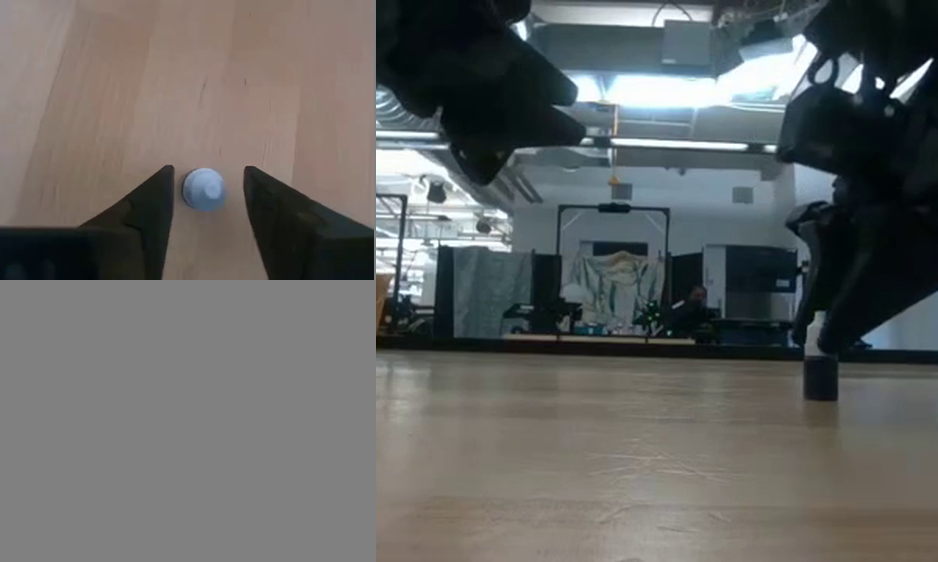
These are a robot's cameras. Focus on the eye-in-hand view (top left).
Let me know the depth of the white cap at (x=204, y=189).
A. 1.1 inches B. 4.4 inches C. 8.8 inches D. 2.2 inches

B. 4.4 inches

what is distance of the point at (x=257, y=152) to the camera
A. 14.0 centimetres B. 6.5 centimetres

A. 14.0 centimetres

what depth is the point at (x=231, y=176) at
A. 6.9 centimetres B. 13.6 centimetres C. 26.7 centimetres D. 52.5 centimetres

B. 13.6 centimetres

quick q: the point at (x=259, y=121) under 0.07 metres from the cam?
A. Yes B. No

B. No

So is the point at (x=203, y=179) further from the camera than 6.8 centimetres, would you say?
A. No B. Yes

B. Yes

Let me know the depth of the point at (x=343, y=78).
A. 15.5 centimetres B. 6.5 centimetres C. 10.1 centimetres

A. 15.5 centimetres

